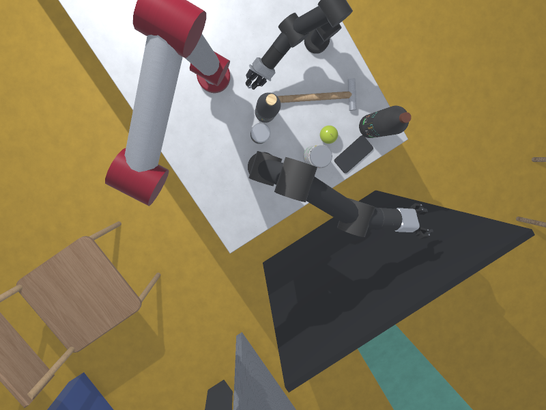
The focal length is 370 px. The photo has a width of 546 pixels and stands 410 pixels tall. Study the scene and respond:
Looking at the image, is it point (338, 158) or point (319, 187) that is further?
point (338, 158)

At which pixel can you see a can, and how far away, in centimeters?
(260, 133), 124.7 centimeters

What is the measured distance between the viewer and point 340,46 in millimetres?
1350

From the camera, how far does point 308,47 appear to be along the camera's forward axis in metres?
1.32

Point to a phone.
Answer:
(353, 154)

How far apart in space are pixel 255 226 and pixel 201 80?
55.3 centimetres

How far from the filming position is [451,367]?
2.48 meters

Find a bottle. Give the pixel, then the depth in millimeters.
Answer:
[385,122], 1152 millimeters

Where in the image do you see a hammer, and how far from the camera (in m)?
[326,96], 1.343 m

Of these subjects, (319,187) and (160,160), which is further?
(160,160)

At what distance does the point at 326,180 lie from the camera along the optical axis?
140.8 centimetres

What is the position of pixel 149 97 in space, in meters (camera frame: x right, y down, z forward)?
(-0.226, -0.197, 0.685)

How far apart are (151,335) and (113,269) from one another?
72.0cm

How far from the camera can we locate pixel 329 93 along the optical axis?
4.418ft

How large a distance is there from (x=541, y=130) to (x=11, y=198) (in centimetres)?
318.4

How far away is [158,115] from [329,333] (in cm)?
82.5

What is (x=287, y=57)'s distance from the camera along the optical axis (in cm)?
134.1

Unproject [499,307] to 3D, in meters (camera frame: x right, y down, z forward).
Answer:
(1.486, 0.673, 2.452)

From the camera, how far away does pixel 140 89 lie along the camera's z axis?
687mm

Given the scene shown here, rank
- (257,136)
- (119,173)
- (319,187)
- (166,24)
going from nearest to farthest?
(166,24) → (119,173) → (319,187) → (257,136)

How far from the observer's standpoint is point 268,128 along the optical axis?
124.7 centimetres
